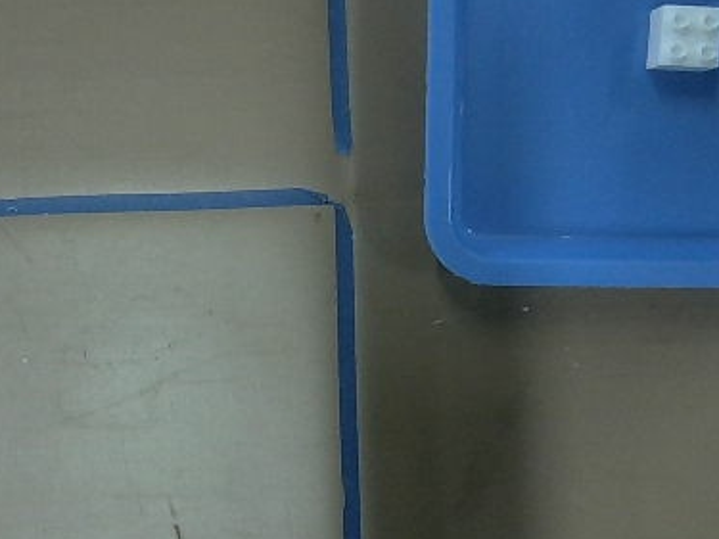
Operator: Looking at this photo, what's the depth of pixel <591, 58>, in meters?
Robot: 0.493m
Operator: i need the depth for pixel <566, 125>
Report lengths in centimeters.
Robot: 49.9cm
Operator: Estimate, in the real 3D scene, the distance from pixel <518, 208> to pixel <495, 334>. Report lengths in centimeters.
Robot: 7.2cm
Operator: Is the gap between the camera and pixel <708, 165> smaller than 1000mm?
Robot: yes
